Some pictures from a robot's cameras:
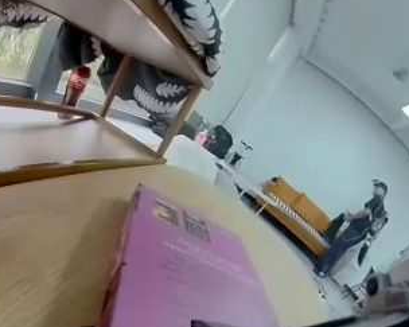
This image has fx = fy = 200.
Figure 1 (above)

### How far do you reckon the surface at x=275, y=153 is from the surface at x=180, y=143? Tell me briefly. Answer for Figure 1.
That's roughly 3.013 m.

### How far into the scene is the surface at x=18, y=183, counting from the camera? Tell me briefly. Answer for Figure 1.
Roughly 0.145 m from the viewpoint.

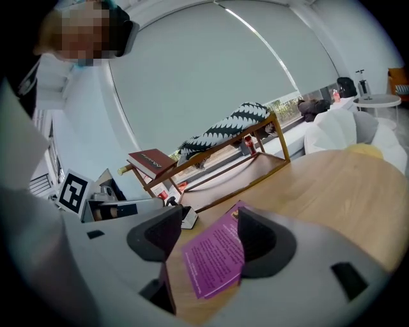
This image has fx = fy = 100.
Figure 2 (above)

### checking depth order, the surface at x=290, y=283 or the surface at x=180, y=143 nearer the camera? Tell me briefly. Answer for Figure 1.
The surface at x=290, y=283 is closest.

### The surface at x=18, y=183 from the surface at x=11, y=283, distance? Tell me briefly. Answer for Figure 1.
About 0.122 m apart.

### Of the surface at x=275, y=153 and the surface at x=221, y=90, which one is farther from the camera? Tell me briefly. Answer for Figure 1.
Probably the surface at x=275, y=153.

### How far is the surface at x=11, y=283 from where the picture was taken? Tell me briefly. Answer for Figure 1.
It's 0.064 m away.

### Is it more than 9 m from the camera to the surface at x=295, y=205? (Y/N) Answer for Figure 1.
N

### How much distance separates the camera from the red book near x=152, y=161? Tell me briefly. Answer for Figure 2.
I'd estimate 0.441 m.

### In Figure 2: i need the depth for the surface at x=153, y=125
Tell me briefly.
About 0.805 m from the camera.

